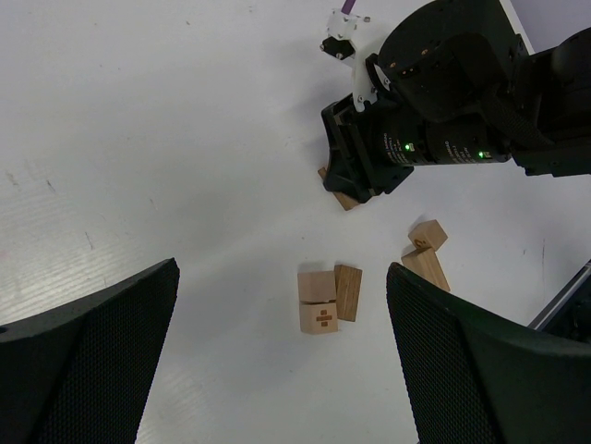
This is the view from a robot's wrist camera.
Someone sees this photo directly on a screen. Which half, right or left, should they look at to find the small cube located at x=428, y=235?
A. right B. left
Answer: A
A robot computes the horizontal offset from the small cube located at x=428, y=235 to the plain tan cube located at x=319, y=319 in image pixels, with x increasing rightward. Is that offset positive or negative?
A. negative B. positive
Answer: A
